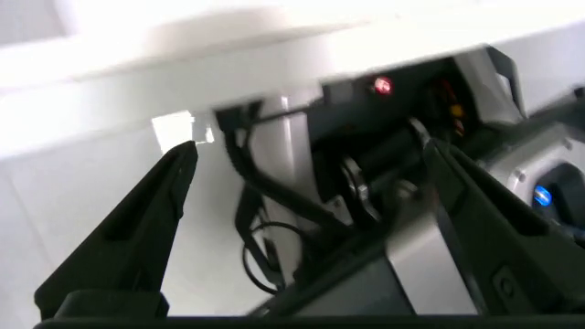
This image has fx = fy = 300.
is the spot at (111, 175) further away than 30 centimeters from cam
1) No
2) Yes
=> 2
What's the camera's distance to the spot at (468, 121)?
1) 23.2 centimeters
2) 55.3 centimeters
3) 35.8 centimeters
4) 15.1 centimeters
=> 2
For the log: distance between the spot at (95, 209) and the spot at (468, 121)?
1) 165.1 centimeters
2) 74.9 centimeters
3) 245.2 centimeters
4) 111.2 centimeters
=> 2
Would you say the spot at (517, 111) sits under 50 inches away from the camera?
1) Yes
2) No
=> 1
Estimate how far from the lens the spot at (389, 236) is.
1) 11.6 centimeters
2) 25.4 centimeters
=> 2
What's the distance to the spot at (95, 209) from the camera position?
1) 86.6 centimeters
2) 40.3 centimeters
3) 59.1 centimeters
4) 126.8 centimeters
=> 3
